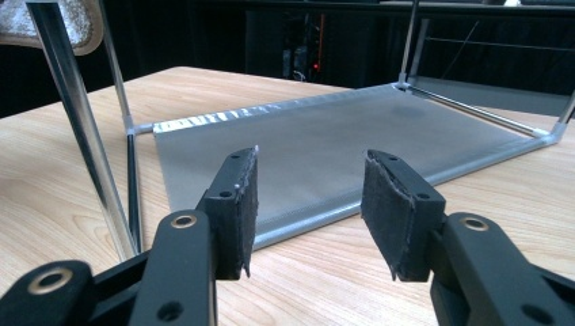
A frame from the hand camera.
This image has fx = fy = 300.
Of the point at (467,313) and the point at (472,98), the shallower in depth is the point at (467,313).
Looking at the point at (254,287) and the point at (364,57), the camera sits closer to the point at (254,287).
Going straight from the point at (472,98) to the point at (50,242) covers 1737 millimetres.
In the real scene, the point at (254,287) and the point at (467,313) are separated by 156 millimetres, point to point.
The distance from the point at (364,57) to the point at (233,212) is 1661 millimetres.
